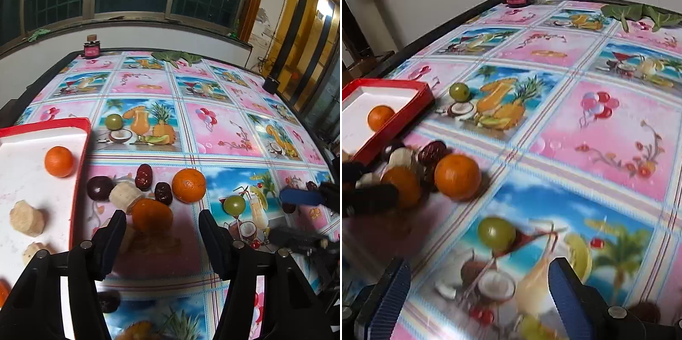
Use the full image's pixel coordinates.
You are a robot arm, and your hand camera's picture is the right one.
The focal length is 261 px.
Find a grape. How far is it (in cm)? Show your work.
Pixel: (496, 233)
Endpoints: (481, 220), (511, 245)
Apparent size = sqrt((511 - 481)^2 + (245 - 220)^2) = 39 px
Physical size ≈ 2.7 cm
Depth = focal length * physical size / apparent size = 261 * 2.7 / 39 = 18.1 cm
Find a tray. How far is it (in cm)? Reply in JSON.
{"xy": [383, 144], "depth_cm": 27.1}
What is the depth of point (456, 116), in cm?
28.6
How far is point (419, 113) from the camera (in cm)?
31.4
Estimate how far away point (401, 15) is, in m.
1.633
